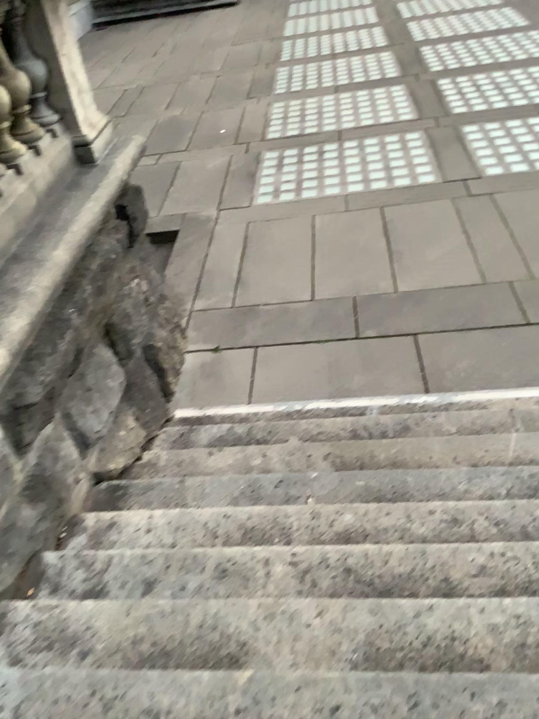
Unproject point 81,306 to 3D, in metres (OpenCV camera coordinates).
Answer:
(-0.95, -0.23, 3.01)

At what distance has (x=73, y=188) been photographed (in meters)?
3.33

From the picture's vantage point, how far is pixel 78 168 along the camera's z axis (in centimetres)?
348

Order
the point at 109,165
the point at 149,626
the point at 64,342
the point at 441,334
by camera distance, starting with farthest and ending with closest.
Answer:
1. the point at 441,334
2. the point at 109,165
3. the point at 64,342
4. the point at 149,626

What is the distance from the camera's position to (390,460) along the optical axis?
3.28 meters

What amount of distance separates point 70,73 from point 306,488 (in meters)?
2.71

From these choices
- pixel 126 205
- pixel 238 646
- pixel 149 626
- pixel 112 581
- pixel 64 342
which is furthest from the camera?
pixel 126 205

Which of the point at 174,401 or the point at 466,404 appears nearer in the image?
the point at 466,404

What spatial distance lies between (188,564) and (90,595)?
40 centimetres

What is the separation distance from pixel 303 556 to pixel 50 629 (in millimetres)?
1000

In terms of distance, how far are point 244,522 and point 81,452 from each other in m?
0.98

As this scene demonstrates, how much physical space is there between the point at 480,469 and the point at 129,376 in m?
2.14

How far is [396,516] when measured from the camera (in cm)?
270

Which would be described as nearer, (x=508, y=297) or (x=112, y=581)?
(x=112, y=581)

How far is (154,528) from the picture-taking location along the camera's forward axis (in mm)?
2793

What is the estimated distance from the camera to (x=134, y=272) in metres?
3.89

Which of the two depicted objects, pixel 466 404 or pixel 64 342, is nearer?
pixel 64 342

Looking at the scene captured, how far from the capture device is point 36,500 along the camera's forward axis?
2.61 meters

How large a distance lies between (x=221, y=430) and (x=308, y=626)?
6.78 ft

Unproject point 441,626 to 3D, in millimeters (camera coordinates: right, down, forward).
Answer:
(580, 922, 1996)

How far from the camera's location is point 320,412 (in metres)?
4.12

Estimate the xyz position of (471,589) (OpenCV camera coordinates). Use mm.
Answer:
(744, 870, 2172)

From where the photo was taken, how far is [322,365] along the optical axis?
467cm
